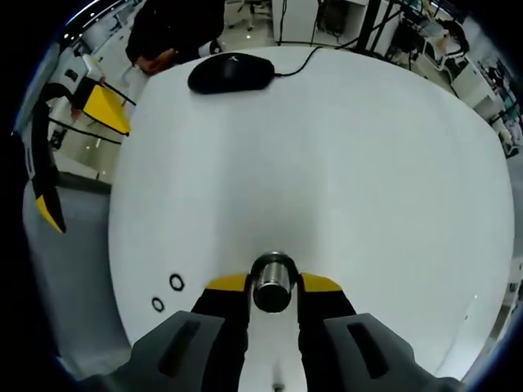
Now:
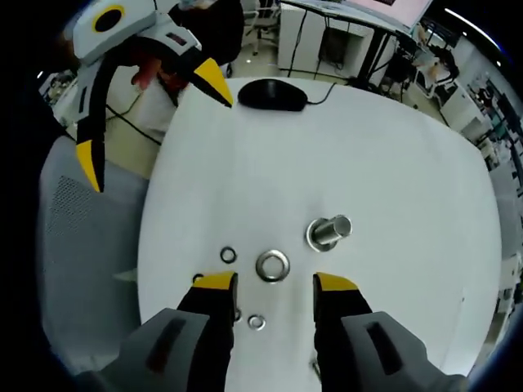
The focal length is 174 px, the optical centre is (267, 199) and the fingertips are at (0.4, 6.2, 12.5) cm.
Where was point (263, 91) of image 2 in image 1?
[219, 70]
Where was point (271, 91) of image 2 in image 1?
[229, 68]
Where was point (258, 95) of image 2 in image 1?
[213, 76]
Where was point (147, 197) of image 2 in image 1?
[110, 211]
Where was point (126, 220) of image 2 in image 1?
[93, 236]
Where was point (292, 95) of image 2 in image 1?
[256, 70]
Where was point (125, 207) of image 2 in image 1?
[91, 225]
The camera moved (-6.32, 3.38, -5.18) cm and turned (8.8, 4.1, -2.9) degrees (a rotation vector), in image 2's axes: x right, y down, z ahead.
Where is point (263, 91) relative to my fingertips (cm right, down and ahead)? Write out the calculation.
Match in image 1: (219, 70)
Lens distortion: too large to triangulate
Depth ≈ 23.1 cm
Right of the camera ≈ -0.6 cm
Down from the camera ≈ -16.9 cm
From the fingertips = (right, down, depth) − fingertips = (-0.6, -16.9, 23.1) − (0.4, 6.2, 12.5) = (-1.0, -23.1, 10.6) cm
Between the fingers? no
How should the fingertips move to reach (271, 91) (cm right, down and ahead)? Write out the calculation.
Match in image 1: (229, 68)
Lens distortion: too large to triangulate
Depth ≈ 23.0 cm
Right of the camera ≈ 0.7 cm
Down from the camera ≈ -16.8 cm
From the fingertips = (right, down, depth) − fingertips = (0.7, -16.8, 23.0) − (0.4, 6.2, 12.5) = (0.3, -23.0, 10.5) cm
Between the fingers? no
